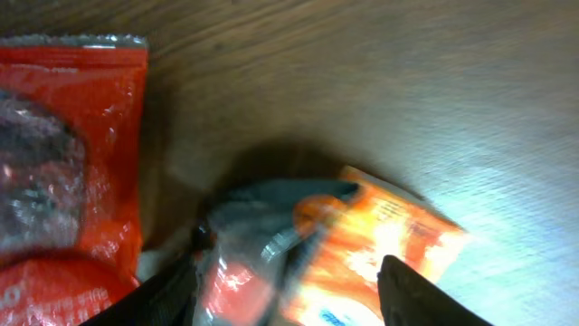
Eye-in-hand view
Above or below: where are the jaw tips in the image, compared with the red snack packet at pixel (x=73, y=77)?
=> Below.
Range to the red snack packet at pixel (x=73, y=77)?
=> Around 11.1 cm.
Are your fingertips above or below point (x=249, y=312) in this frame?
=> Above.
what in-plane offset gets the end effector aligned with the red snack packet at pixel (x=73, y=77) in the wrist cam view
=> Left by 8.2 cm, then up by 5.4 cm.
